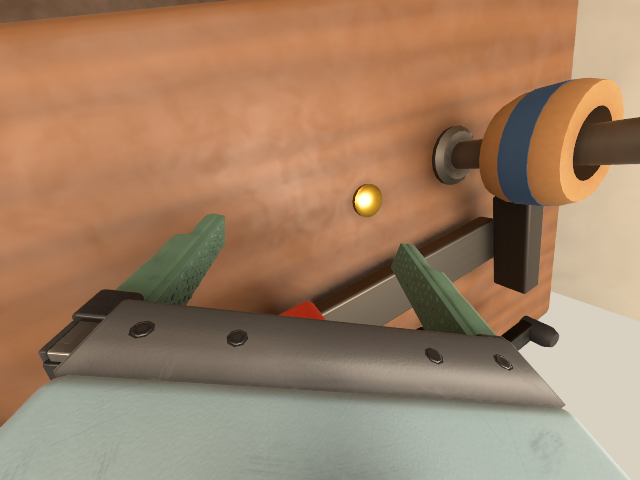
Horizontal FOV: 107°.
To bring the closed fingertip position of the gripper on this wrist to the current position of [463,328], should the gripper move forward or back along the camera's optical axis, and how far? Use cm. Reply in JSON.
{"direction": "back", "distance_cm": 5.9}

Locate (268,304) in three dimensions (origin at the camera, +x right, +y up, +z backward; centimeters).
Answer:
(-5.4, -6.7, -24.6)

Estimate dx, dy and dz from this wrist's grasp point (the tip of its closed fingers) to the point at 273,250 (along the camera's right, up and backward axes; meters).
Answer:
(-0.042, -0.008, -0.081)

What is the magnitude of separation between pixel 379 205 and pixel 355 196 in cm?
3.1

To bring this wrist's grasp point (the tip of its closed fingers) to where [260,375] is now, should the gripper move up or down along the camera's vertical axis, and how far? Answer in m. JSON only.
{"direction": "down", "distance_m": 0.026}

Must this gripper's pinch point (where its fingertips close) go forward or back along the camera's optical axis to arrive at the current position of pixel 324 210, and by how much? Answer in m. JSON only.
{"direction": "forward", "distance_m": 0.093}

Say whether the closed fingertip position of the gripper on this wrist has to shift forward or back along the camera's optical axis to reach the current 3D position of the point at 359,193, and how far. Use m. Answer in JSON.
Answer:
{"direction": "forward", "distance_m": 0.098}

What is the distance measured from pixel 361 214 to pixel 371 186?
0.031 m

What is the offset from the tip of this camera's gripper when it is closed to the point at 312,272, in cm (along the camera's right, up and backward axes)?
(-0.5, -3.3, -10.5)

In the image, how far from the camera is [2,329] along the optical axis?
6.61 inches

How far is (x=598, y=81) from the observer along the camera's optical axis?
171 millimetres

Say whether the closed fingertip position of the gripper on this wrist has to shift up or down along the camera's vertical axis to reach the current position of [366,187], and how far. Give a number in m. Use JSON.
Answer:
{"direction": "up", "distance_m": 0.058}

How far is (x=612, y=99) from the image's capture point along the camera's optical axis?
0.183m

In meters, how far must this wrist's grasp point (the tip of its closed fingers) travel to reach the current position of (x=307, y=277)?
0.112

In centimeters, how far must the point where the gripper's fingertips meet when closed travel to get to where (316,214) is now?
9.5

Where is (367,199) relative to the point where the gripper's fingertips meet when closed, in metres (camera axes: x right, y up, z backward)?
(0.055, 0.046, -0.101)

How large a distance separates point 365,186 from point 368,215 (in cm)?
3.2

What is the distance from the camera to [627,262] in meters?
1.134

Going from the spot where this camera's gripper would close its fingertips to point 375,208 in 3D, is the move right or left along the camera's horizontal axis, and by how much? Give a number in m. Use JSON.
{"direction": "right", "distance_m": 0.065}

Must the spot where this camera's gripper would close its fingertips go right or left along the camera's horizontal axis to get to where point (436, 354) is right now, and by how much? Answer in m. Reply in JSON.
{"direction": "right", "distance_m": 0.034}
